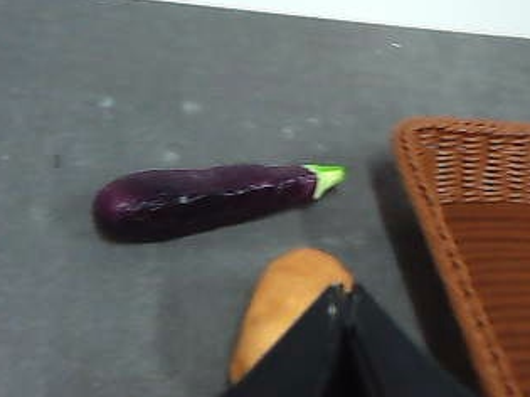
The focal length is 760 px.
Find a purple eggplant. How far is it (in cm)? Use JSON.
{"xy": [160, 204], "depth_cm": 46.1}
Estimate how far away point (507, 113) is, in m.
0.73
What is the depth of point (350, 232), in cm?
53.3
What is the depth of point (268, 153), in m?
0.59
